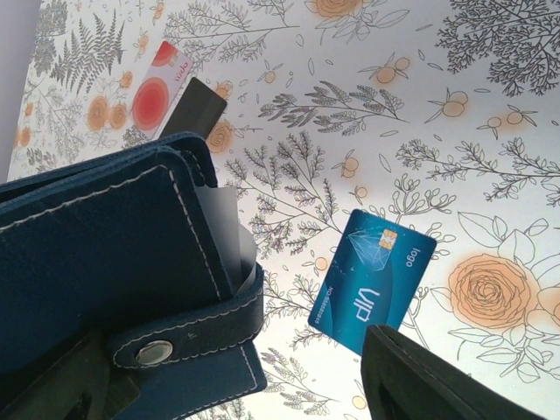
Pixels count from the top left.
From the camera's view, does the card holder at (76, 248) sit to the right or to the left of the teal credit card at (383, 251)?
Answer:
Left
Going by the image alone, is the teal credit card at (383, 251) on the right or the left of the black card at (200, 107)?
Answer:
Right
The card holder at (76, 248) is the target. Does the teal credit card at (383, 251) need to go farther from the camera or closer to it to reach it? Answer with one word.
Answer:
Closer
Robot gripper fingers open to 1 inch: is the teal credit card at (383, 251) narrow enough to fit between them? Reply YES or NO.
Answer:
NO
